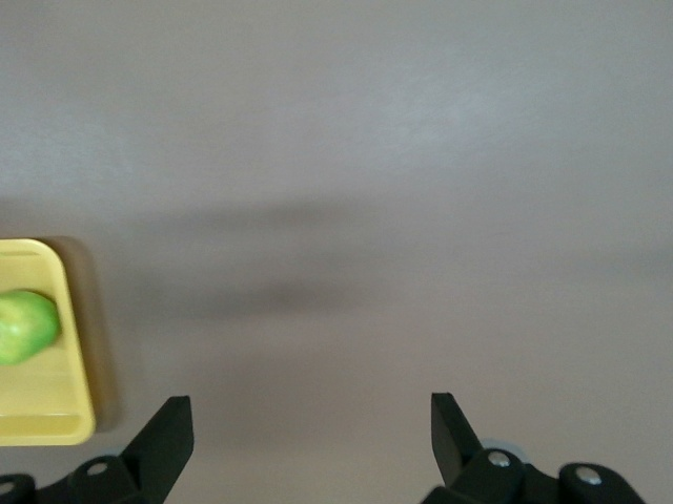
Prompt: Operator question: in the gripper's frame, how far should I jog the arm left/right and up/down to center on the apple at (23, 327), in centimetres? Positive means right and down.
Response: (-33.0, 5.2)

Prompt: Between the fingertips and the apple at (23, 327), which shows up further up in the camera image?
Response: the apple at (23, 327)

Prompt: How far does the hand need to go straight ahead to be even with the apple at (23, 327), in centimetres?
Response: 27.4

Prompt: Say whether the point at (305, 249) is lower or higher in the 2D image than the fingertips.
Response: higher

